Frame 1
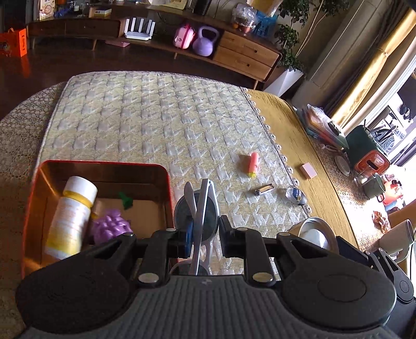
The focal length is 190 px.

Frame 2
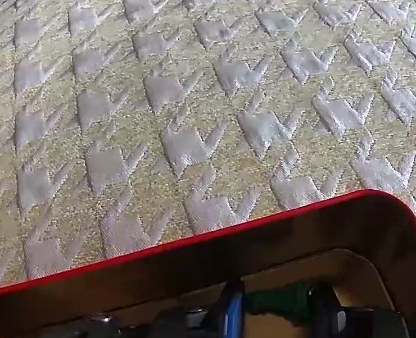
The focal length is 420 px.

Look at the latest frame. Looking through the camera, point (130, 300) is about 150 millimeters away.
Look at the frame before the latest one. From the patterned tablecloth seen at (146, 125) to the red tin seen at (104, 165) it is 160 millimeters.
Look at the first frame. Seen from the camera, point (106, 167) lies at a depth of 229 millimeters.
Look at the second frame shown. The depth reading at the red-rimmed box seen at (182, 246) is 125 millimeters.
